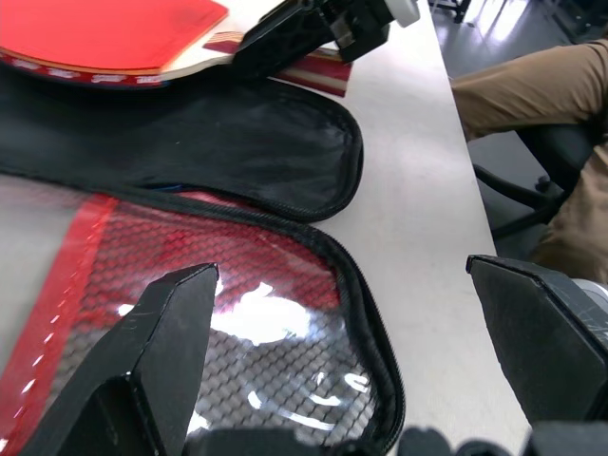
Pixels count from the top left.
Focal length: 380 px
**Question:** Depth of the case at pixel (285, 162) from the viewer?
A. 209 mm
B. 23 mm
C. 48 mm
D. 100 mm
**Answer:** A. 209 mm

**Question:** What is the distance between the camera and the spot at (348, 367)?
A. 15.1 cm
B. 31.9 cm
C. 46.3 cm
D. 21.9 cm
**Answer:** A. 15.1 cm

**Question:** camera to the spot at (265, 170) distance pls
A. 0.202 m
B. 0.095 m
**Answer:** A. 0.202 m

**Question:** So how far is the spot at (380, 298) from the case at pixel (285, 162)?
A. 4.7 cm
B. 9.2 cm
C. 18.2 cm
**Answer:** B. 9.2 cm

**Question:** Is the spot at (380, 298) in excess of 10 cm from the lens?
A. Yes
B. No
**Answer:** A. Yes

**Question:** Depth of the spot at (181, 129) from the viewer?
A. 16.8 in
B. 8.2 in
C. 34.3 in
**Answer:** B. 8.2 in

